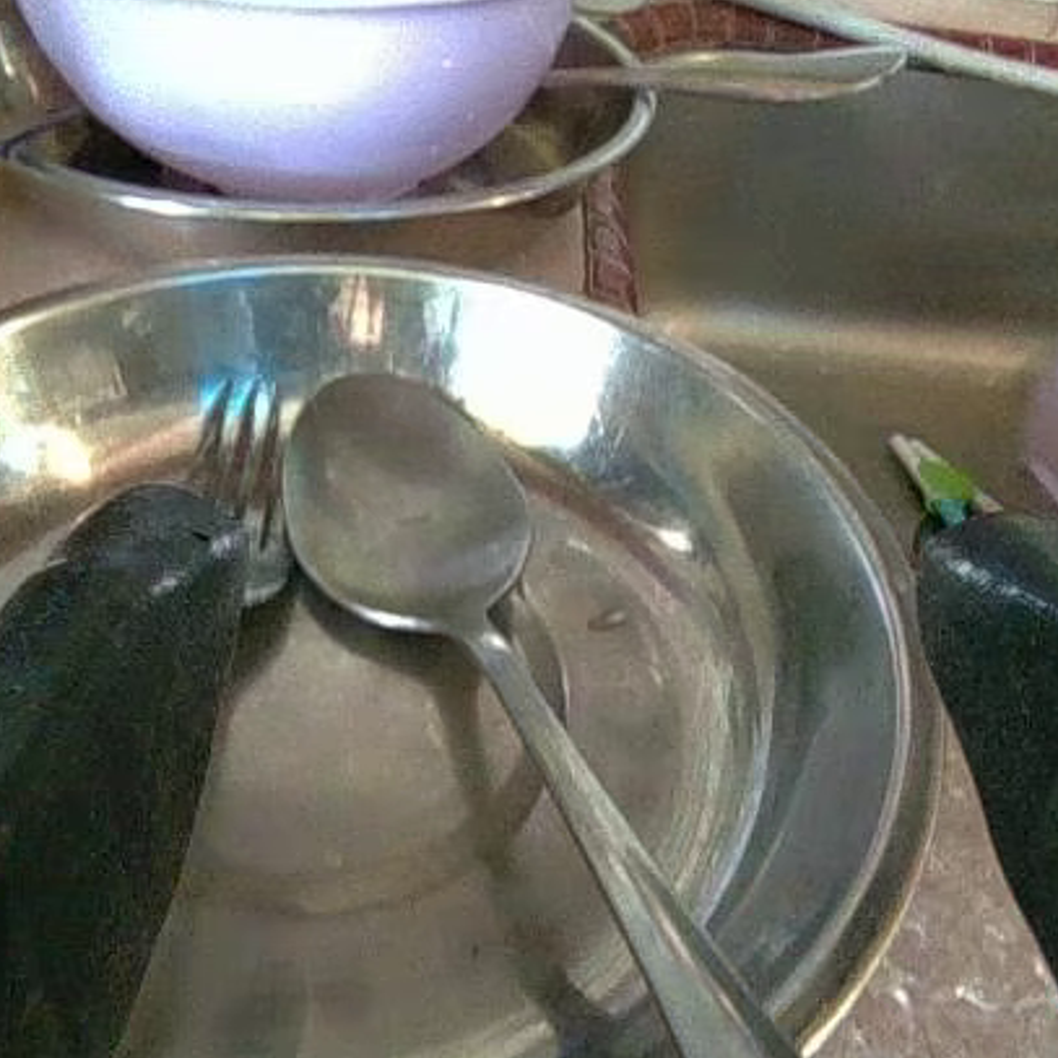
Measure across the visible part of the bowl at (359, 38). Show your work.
Actual span ≈ 11.9 cm
Opposite edges: (37, 38), (562, 38)
Apparent span = 562 − 37 = 525 px
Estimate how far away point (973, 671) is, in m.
0.091
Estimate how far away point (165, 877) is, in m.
0.082
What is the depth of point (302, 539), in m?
0.173
